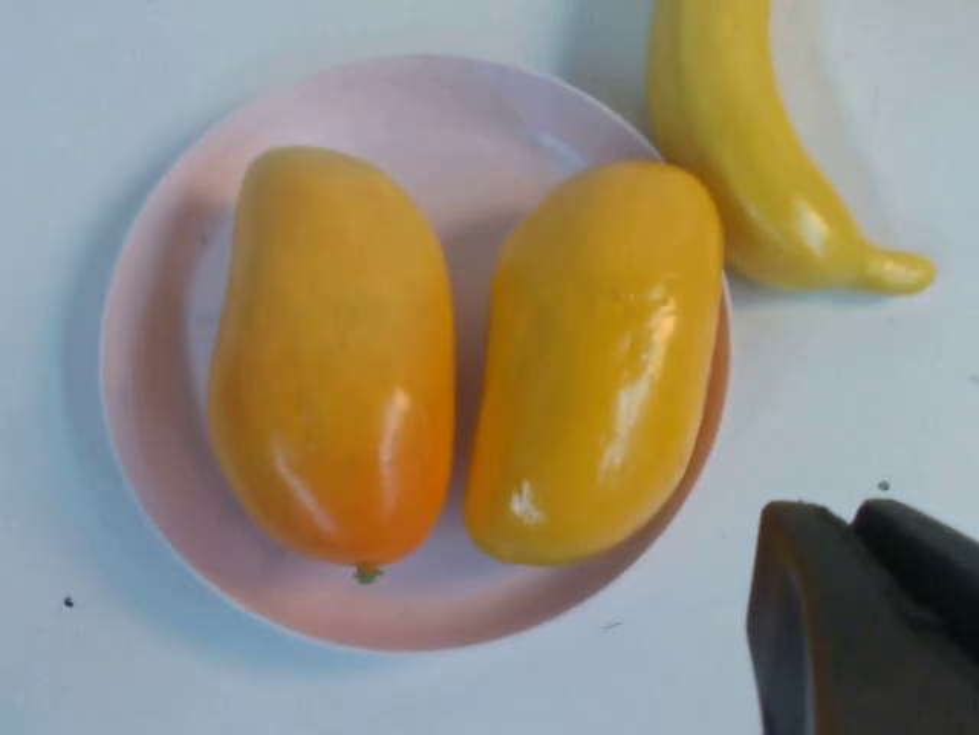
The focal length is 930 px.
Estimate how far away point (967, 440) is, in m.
0.292
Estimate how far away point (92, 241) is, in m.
0.309
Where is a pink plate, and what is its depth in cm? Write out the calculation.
Pixel: (153, 244)
Edge pixels: (286, 88), (533, 624)
Span in pixels = √((533 - 286)² + (624 - 88)²) = 590 px
Actual span ≈ 18.6 cm
Distance = focal length · actual span / span in pixels = 930 · 18.6 / 590 = 29.3 cm
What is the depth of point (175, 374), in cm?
29.3
